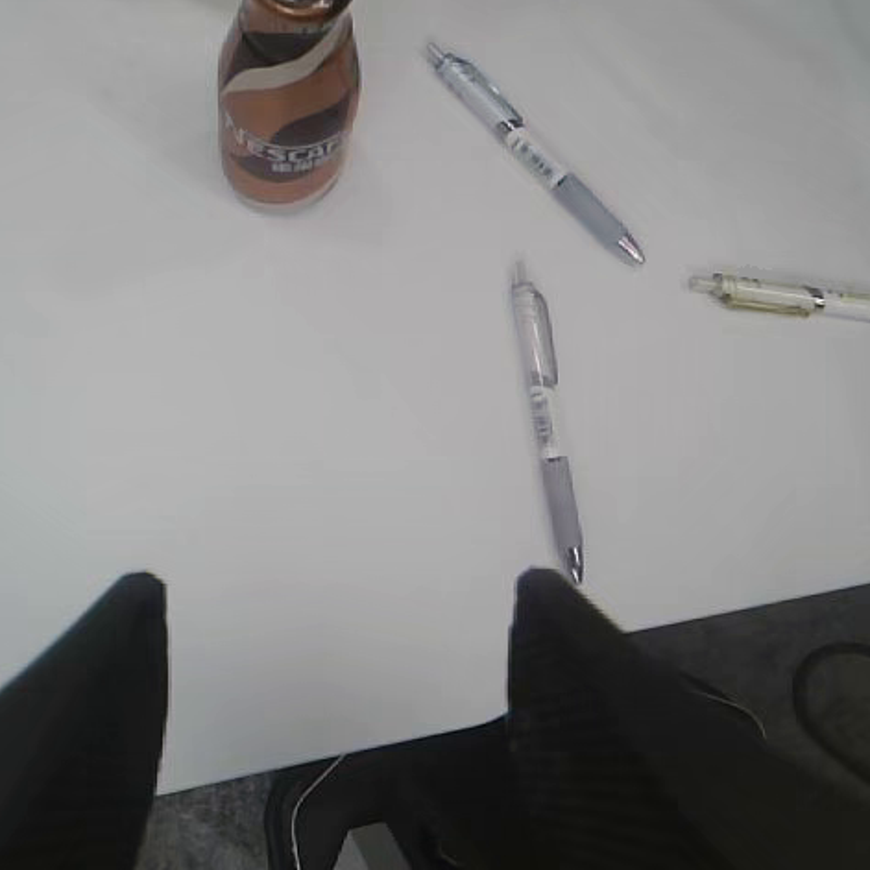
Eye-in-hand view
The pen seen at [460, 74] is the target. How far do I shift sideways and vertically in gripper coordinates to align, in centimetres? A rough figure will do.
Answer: 6 to the right, 6 up
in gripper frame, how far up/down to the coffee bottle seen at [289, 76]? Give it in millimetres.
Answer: 63 up
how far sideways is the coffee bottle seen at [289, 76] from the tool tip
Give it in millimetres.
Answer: 17 to the left
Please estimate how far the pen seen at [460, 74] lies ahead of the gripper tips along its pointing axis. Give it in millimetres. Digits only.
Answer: 371
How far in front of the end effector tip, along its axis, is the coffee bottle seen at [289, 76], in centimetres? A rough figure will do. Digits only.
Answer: 25
